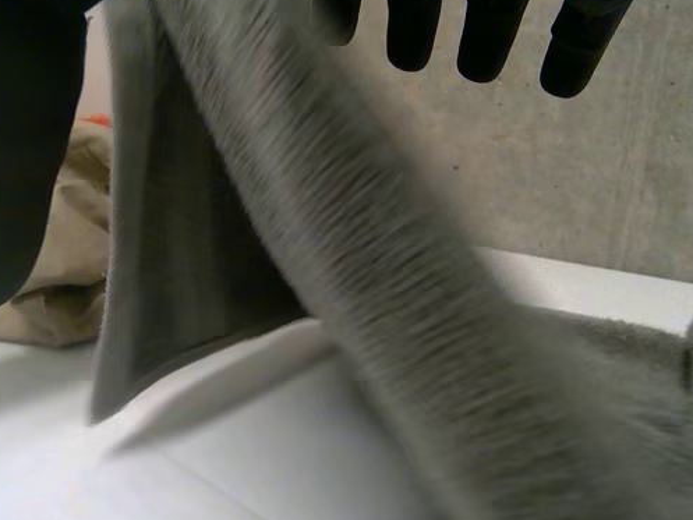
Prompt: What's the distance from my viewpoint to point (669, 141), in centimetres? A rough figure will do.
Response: Around 59cm.

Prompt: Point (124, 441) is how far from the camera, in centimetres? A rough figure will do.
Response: 29cm or so.

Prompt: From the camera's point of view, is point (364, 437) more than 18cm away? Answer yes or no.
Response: yes

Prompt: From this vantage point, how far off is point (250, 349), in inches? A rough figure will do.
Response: It's 15in away.

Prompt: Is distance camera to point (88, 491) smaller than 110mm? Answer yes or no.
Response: no

